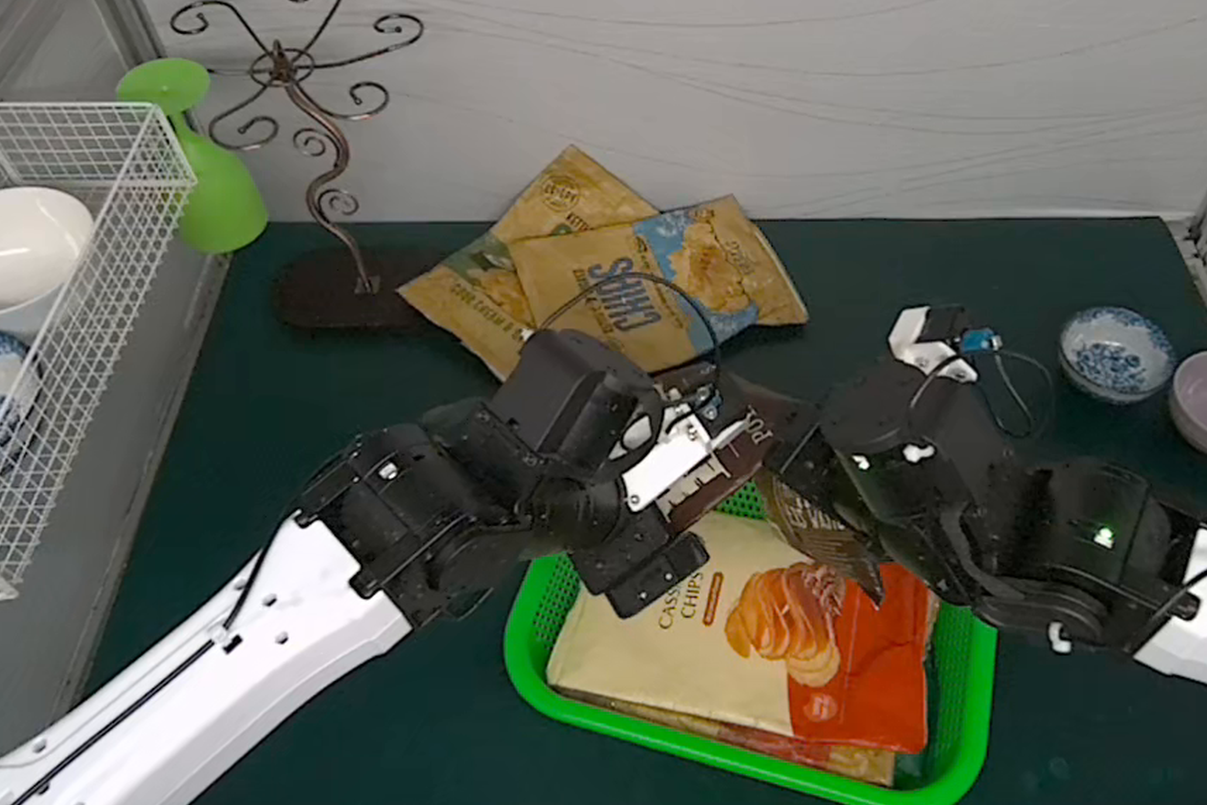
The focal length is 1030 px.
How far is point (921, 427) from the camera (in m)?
0.464
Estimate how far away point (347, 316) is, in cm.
113.9
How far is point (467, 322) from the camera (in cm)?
111.5
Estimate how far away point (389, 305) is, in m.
1.140
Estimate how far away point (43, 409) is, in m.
0.631
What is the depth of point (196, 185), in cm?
82.0
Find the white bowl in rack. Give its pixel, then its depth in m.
(4, 253), 0.730 m
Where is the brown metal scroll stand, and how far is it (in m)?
(330, 296), 1.150 m
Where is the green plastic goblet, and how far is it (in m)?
(227, 212), 0.977 m
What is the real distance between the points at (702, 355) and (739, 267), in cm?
12.8
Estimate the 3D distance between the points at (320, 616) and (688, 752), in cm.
40.9
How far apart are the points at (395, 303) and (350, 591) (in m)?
0.727
